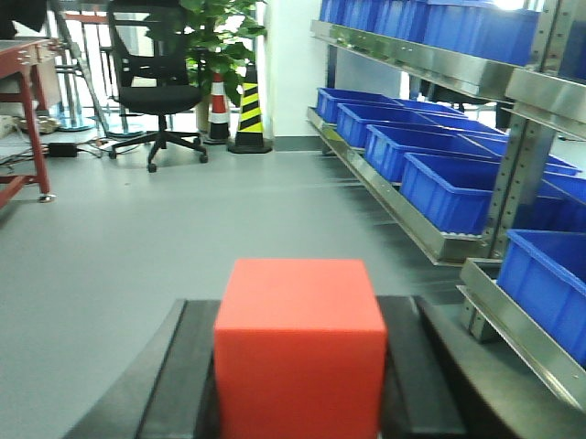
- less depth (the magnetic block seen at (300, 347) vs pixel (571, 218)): The magnetic block seen at (300, 347).
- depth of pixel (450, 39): 1.43 metres.
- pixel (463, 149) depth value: 2.12 metres.
